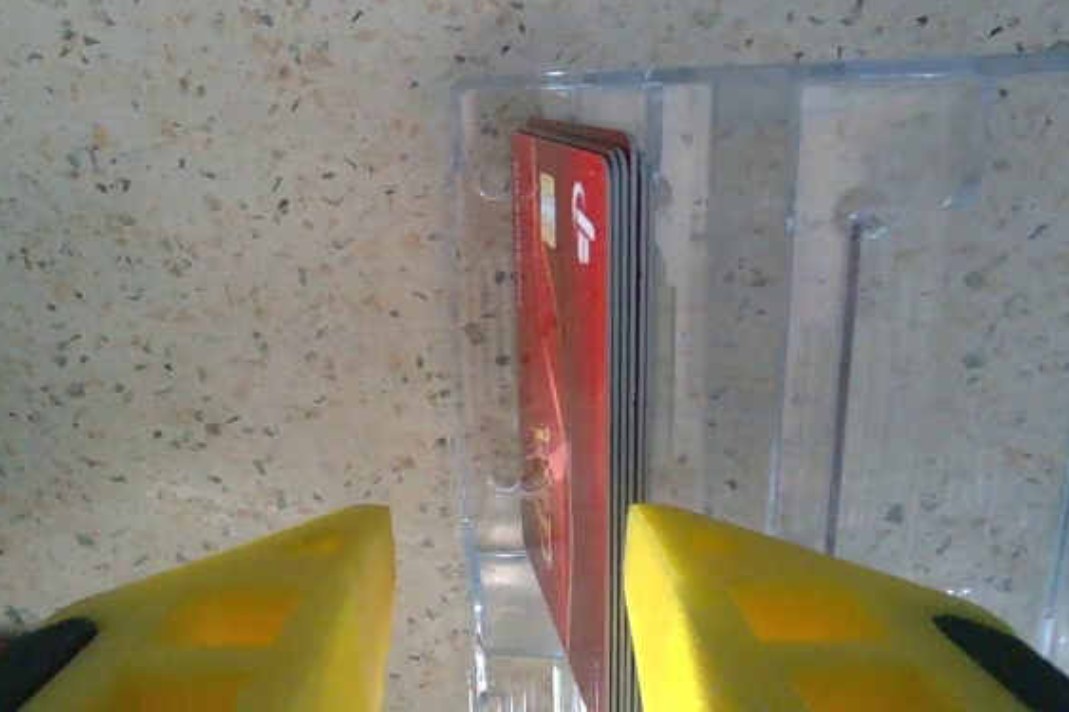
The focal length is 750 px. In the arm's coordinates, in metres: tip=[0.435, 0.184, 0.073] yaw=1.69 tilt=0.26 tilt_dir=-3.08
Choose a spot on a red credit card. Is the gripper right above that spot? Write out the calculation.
Red credit card: pixel (561, 181)
Spot straight below the gripper: (503, 375)
Error right in the image ≈ 0.008 m
Error up in the image ≈ 0.042 m
Image right, in the arm's axes = (cos(yaw), sin(yaw)) = (cos(1.69), sin(1.69)) = (-0.119, 0.993)
Image up, in the arm's axes = (-sin(yaw), cos(yaw)) = (-0.993, -0.119)
Move = error right × image right + error up × image up = 0.008 × (-0.119, 0.993) + 0.042 × (-0.993, -0.119) = (-0.043, 0.003) m
Target = tip + move = (0.435, 0.184) + (-0.043, 0.003) = (0.392, 0.187) m
Distance to move = √((-0.043)² + 0.003²) = 0.043 m
Lined up (within 0.02 m)? 0.043 ≥ 0.02, so no
